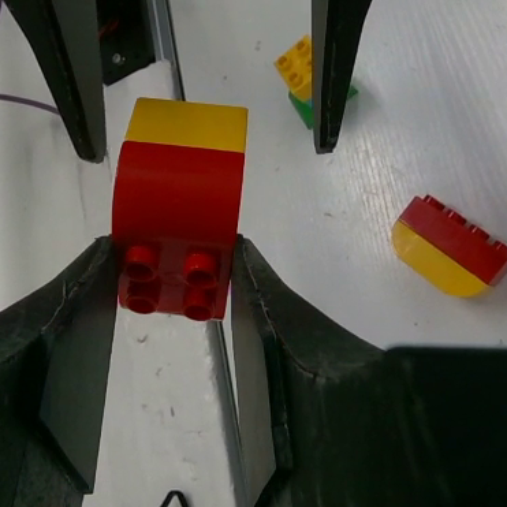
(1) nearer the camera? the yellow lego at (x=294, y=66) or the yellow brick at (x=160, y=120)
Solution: the yellow brick
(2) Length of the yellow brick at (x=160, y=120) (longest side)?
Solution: roughly 0.03 m
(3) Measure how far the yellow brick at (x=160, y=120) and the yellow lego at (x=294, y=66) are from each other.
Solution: roughly 0.25 m
